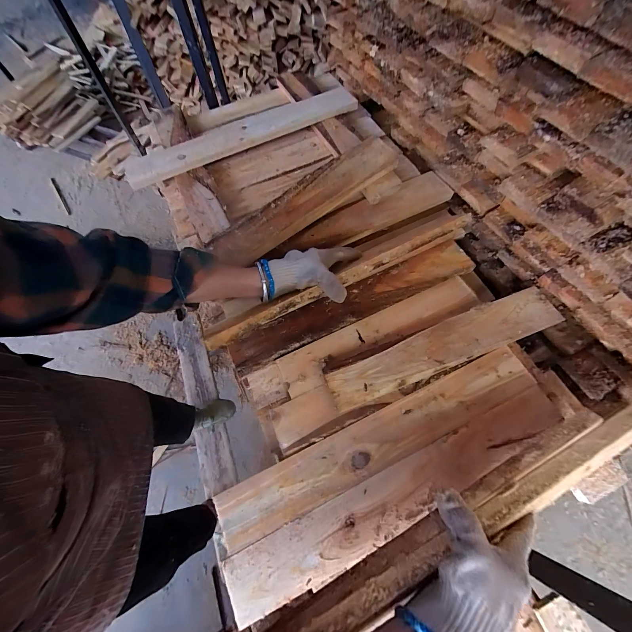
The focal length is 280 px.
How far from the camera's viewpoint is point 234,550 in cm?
35.8

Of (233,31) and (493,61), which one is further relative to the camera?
(233,31)

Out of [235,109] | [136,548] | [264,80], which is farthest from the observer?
[264,80]

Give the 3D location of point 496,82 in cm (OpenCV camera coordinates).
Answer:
(25.4, -32.8, 39.2)

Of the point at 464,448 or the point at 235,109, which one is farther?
the point at 235,109

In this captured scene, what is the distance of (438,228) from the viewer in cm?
48.1

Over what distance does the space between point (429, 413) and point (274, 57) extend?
5.752 ft

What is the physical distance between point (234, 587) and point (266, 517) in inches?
3.12

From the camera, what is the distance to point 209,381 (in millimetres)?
1177

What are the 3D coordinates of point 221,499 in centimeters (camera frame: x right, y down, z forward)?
(-13.0, 25.4, 38.5)

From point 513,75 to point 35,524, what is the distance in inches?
28.04

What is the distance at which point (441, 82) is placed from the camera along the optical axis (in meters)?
0.461

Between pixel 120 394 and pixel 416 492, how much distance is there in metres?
0.572

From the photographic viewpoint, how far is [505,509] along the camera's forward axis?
0.286 metres

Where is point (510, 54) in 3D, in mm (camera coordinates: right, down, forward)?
(269, -362, 385)

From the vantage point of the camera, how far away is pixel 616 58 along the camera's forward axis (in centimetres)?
30.4

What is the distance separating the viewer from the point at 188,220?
0.539 meters

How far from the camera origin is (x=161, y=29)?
129.5 centimetres

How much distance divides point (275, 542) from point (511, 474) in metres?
0.298

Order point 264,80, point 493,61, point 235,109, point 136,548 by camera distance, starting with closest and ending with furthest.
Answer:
point 493,61 → point 136,548 → point 235,109 → point 264,80

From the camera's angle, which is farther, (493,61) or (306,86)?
(306,86)

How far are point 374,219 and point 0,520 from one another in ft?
1.861

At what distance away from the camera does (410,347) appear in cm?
44.1
